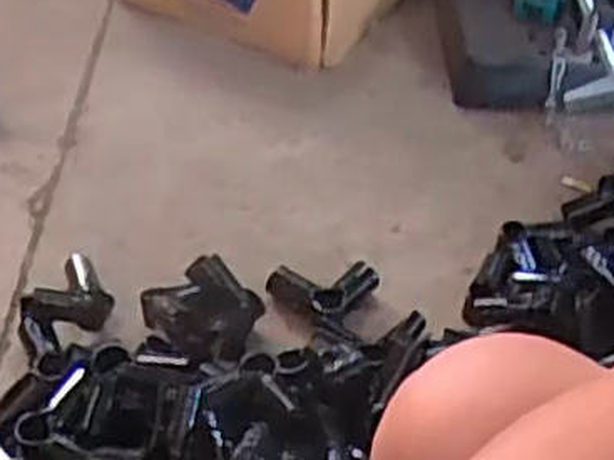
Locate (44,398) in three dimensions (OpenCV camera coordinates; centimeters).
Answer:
(-21.8, 14.1, 84.2)

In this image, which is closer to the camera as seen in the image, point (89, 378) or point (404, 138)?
point (89, 378)

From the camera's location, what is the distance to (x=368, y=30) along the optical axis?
1.430 meters

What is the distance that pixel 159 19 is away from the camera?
4.670ft

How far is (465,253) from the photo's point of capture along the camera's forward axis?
106.5 cm

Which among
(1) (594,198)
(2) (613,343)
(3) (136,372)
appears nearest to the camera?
(3) (136,372)

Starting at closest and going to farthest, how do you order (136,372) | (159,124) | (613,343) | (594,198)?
(136,372), (613,343), (594,198), (159,124)

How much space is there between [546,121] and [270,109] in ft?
1.110

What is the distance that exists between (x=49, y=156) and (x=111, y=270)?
207 mm

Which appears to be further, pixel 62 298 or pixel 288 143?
pixel 288 143

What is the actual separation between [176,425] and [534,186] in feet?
1.834

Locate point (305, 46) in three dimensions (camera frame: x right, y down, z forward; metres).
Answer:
(-0.002, -0.252, 1.411)

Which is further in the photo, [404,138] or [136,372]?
[404,138]

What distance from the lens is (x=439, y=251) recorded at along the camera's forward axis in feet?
3.520

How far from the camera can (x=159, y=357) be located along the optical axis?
0.844m

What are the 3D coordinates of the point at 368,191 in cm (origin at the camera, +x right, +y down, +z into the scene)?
(6.8, -4.2, 111.8)

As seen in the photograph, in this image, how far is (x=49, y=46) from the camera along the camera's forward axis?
1.410 metres

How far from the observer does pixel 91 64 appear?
134.2 cm

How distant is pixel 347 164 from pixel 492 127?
21.4 cm

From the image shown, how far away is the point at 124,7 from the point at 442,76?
0.464 m

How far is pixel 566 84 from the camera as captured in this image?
1.232 metres

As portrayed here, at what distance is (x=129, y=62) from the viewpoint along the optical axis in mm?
1297

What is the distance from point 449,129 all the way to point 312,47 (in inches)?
10.90
